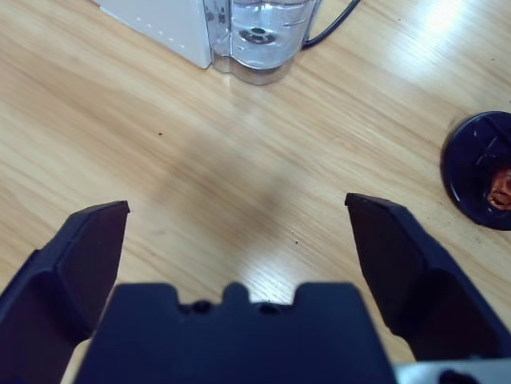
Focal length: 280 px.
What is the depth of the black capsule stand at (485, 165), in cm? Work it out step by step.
Actual size ≈ 10.5 cm
Opposite edges: (485, 112), (485, 225)
Size in pixels = 225 - 112 = 113 px
Depth = focal length × actual size / size in pixels = 280 × 10.5 / 113 = 26.0 cm
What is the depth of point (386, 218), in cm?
9.1
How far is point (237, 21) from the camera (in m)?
0.20
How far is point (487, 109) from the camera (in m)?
0.27
